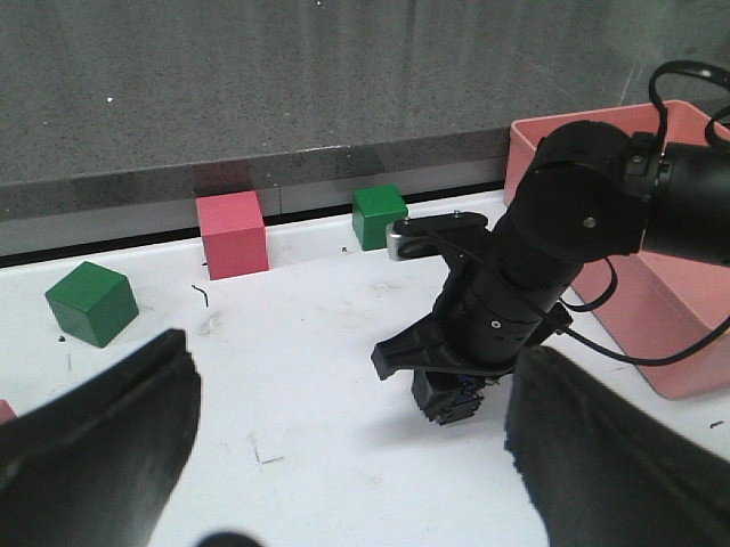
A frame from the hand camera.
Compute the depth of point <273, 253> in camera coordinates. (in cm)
59.5 centimeters

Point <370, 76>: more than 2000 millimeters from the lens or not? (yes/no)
No

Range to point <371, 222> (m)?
0.580 meters

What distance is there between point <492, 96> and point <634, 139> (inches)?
17.3 inches

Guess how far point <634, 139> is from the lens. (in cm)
26.8 centimeters

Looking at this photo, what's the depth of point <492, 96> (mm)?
685 millimeters

